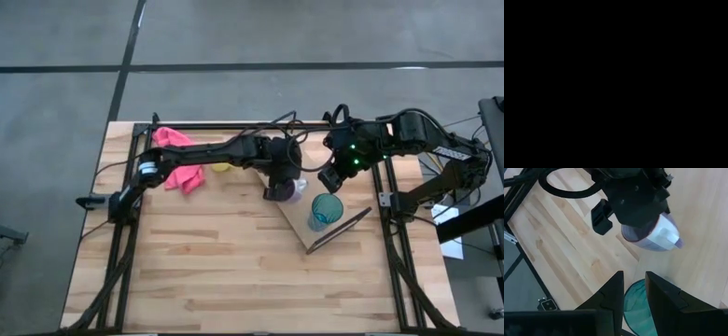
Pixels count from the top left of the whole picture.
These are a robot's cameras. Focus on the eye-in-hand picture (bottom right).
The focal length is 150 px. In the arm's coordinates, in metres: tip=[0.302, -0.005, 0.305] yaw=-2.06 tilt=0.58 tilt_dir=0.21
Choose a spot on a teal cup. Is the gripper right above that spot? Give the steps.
Teal cup: pixel (636, 301)
Going straight down, the gripper lands at: (673, 267)
Error right in the image: about -0.043 m
Error up in the image: about -0.049 m
Image right, in the arm's axes = (cos(yaw), sin(yaw)) = (cos(-2.06), sin(-2.06)) = (-0.470, -0.883)
Image up, in the arm's axes = (-sin(yaw), cos(yaw)) = (0.883, -0.470)
Move = error right * image right + error up * image up = -0.043 * (-0.470, -0.883) + (-0.049) * (0.883, -0.470) = (-0.023, 0.061) m
Target = tip + move = (0.302, -0.005) + (-0.023, 0.061) = (0.279, 0.056) m
Distance to move = sqrt((-0.023)^2 + 0.061^2) = 0.065 m
Lined up (within 0.02 m)? 0.065 >= 0.02, so no
